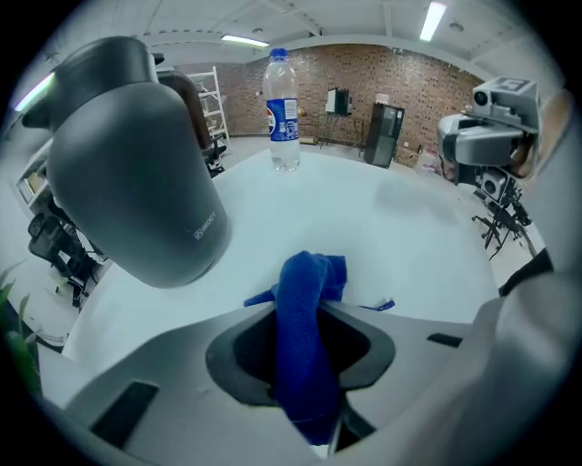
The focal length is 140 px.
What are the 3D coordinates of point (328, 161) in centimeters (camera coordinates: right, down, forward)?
(9.3, -17.8, 32.3)

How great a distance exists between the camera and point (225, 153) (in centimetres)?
261.8

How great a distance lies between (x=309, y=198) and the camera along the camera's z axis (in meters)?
0.212

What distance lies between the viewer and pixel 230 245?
0.154 meters

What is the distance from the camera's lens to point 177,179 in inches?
3.03

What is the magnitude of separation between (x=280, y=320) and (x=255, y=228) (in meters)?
0.119

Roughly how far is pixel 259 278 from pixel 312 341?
7.5 cm

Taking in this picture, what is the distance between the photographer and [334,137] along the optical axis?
286.1 cm

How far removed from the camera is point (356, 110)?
227.7 cm

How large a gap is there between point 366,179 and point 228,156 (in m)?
3.012

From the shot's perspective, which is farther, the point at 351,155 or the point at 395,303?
the point at 351,155

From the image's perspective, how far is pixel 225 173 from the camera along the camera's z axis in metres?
0.297

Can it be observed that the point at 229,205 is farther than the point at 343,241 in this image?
Yes

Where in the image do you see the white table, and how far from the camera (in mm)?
[400,246], 145 mm

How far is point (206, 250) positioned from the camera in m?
0.115

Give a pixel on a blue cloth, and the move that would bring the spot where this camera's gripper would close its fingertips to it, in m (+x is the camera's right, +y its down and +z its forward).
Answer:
(306, 350), offset (0.000, 0.018, -0.044)

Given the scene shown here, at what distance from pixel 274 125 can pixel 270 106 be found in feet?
0.111

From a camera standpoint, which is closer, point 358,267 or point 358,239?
point 358,267

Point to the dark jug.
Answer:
(137, 165)

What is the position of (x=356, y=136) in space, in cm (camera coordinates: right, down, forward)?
(149.0, -217.8, 264.0)
